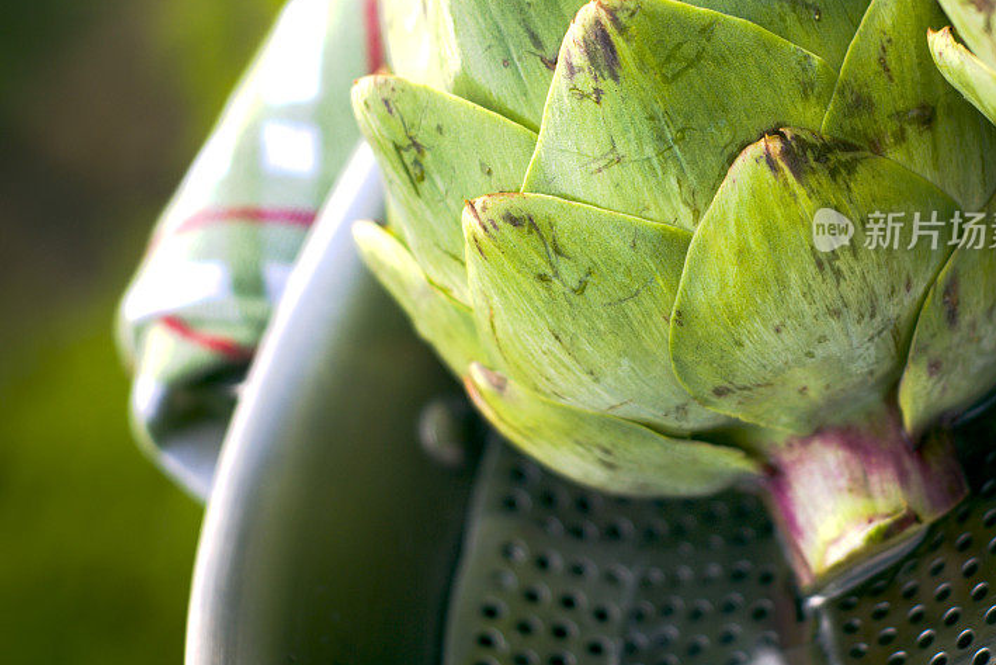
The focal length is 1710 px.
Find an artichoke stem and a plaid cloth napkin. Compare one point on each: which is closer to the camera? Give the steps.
Artichoke stem: at (857, 491), depth ≈ 25.7 cm
Plaid cloth napkin: at (240, 224), depth ≈ 34.9 cm
Compare the depths: 25.7 < 34.9
Answer: artichoke stem
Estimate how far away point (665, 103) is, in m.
0.23
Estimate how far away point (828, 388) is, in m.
0.25
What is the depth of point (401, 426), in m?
0.31
